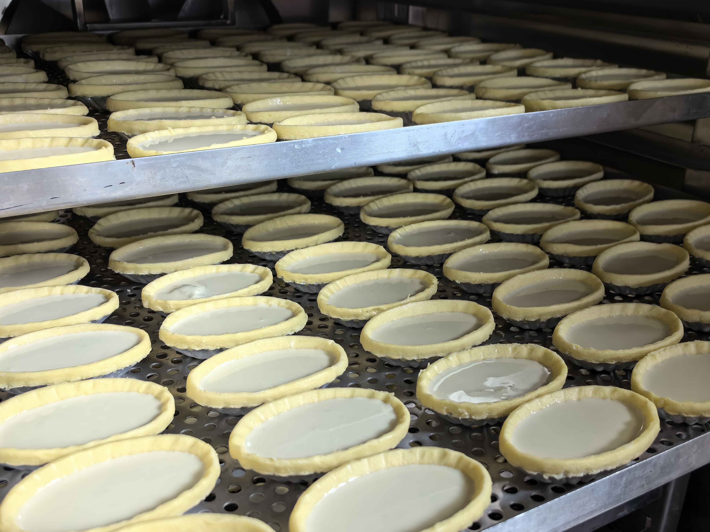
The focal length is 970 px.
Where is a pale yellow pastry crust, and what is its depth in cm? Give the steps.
Position in the image: (314, 459)
Endpoints: (229, 447), (408, 418)
Span in pixels = √((408 - 229)² + (447 - 418)²) = 181 px
True span ≈ 9.3 cm
Depth = focal length × true span / span in pixels = 970 × 9.3 / 181 = 49.8 cm
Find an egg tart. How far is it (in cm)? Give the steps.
Position in the image: (317, 430)
Endpoints: (229, 447), (408, 413)
Span in pixels = √((408 - 229)² + (447 - 413)²) = 182 px
True span ≈ 9.7 cm
Depth = focal length × true span / span in pixels = 970 × 9.7 / 182 = 51.7 cm
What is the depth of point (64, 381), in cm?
55.0
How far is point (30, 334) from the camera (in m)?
0.59
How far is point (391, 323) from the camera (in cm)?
62.5
